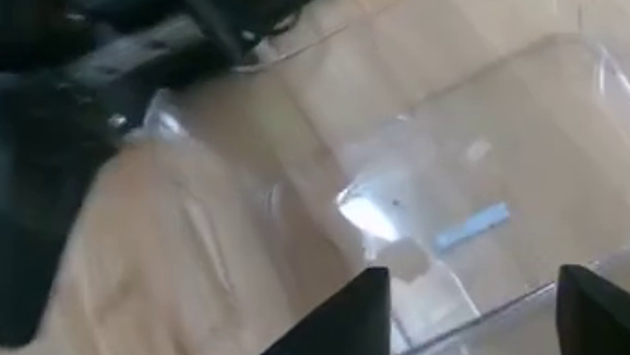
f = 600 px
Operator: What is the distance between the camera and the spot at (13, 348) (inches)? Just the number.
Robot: 7.9
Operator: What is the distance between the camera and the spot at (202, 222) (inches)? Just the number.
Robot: 15.7
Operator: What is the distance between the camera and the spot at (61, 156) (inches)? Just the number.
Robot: 8.9
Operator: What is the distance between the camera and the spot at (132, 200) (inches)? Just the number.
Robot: 16.8
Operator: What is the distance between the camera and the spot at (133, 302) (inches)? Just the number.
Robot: 15.6
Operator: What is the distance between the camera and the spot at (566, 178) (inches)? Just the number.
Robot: 12.6
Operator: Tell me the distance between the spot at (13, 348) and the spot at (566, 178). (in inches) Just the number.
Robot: 10.5
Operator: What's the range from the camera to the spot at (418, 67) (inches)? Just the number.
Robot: 15.1
